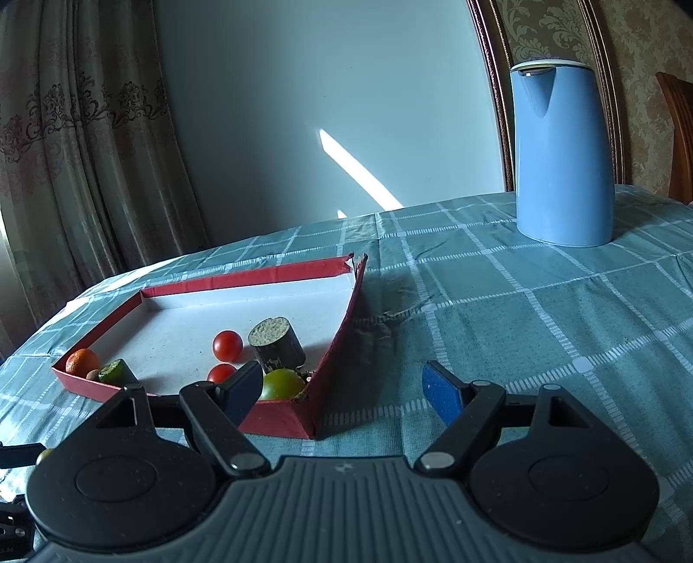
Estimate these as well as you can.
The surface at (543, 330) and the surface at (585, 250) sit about 0.184 m from each other.
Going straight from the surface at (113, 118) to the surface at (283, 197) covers 0.794 m.
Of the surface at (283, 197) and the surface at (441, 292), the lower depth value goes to the surface at (441, 292).
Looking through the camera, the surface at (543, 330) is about 0.206 m away.
